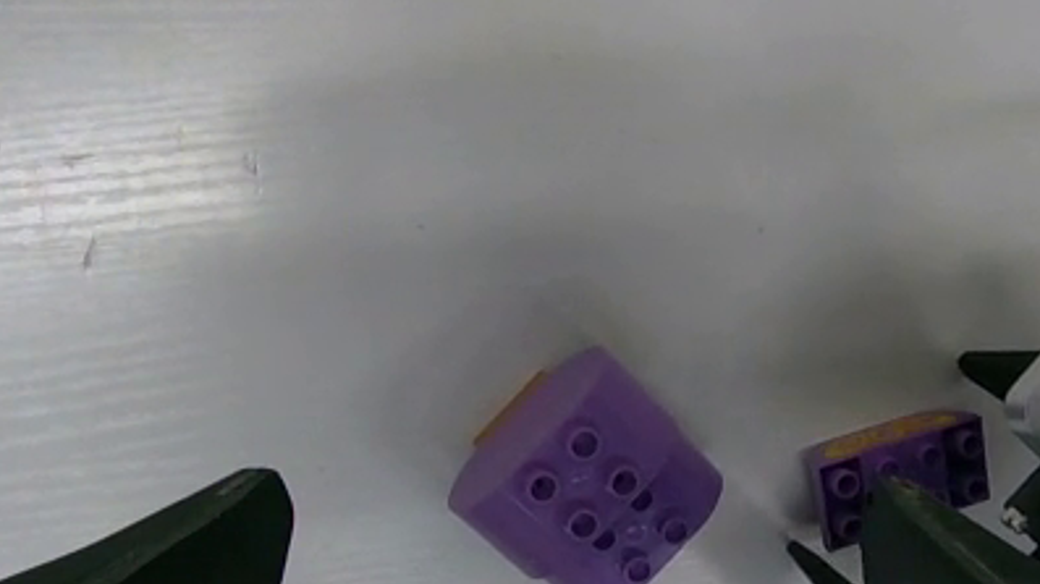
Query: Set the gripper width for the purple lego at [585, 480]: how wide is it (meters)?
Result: 0.066
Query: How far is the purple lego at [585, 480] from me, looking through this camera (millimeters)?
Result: 278
